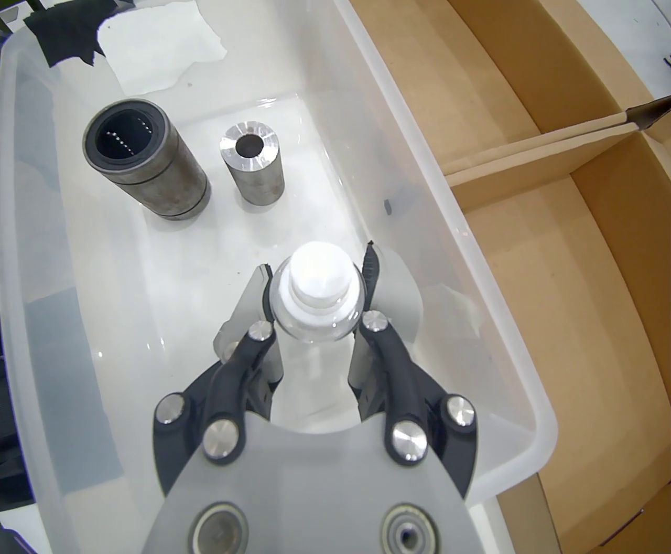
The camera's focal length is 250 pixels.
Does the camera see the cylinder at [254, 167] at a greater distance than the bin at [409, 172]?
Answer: Yes.
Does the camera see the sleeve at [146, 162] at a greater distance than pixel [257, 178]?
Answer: No.
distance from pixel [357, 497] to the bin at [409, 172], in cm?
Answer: 12.5 centimeters.
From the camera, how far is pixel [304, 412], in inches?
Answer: 7.2 inches.
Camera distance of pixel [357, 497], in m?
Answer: 0.048 meters.
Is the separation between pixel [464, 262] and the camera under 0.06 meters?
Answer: No.
